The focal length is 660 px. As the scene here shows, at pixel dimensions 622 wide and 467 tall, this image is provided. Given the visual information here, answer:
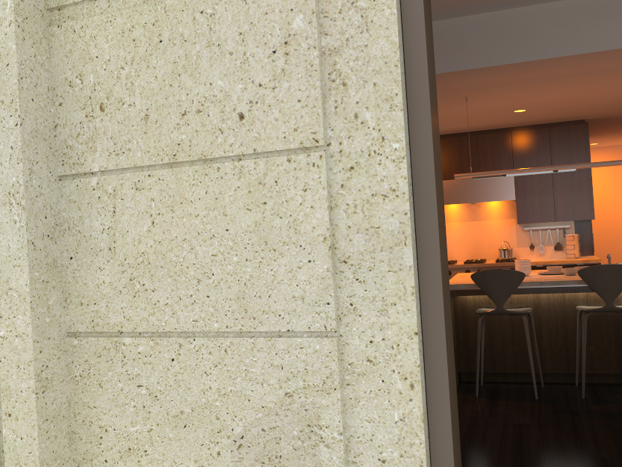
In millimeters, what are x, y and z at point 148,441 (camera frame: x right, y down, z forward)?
(-523, 672, 2133)

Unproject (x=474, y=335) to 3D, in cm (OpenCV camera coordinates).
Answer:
(144, 90, 591)

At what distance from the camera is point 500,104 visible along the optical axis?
671cm

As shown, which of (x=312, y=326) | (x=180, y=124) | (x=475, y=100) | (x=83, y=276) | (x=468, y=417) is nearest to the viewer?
(x=312, y=326)

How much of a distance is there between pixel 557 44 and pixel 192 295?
3.88 m

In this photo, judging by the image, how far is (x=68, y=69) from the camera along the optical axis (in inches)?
87.3

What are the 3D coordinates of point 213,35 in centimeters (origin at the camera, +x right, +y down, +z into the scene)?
(-30, -61, 202)

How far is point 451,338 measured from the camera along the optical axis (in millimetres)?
1980

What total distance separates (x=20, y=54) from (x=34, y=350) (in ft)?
3.14

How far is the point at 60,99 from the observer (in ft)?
7.32

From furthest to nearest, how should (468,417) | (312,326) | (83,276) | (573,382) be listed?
(573,382)
(468,417)
(83,276)
(312,326)

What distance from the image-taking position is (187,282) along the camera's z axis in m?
2.07

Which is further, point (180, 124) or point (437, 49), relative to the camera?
point (437, 49)

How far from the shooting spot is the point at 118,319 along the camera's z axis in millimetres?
2165

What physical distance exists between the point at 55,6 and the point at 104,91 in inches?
14.5

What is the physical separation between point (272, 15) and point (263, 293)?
82 centimetres

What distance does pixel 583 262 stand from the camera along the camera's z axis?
25.5 feet

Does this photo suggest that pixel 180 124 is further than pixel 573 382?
No

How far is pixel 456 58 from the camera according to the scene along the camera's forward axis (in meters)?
5.09

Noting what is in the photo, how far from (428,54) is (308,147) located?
1.43ft

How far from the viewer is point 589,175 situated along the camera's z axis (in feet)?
26.5

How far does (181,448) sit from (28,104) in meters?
1.22

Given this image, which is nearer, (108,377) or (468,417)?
(108,377)
